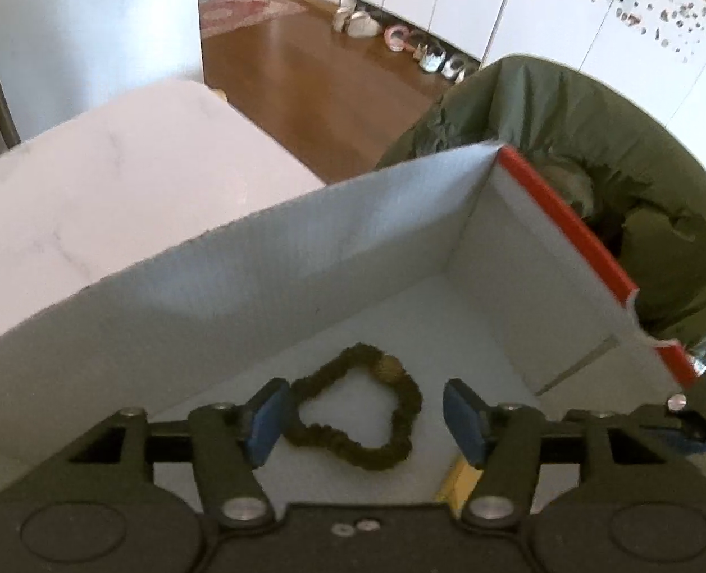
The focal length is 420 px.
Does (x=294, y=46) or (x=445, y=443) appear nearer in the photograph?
(x=445, y=443)

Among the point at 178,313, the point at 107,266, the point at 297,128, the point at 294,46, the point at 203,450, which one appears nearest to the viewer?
the point at 203,450

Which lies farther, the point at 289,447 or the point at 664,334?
the point at 664,334

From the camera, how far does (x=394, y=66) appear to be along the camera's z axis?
5.784 ft

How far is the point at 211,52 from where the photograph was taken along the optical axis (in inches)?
65.50

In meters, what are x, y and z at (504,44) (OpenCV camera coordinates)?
(0.593, -0.978, 1.387)

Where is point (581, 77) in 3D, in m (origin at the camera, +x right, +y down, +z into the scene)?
(0.270, -0.252, 0.398)

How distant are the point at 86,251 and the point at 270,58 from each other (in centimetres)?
178.0

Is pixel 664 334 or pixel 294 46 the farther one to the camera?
pixel 294 46

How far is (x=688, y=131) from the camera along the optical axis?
3.252 feet

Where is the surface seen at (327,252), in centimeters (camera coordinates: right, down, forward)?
(-1.0, -1.3, 16.2)

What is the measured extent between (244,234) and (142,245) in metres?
0.148

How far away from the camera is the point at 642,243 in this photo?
0.385m

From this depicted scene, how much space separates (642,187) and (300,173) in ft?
1.244

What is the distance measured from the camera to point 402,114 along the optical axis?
1.548 meters

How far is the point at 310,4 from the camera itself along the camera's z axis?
2.029 metres

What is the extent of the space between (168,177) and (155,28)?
85.1cm

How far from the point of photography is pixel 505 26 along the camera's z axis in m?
1.332

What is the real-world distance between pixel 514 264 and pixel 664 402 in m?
0.096

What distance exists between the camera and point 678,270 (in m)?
0.360

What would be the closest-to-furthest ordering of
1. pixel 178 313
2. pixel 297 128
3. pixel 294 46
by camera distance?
pixel 178 313, pixel 297 128, pixel 294 46

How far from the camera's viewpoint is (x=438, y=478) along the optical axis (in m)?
0.184

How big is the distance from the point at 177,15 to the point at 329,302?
1.025m
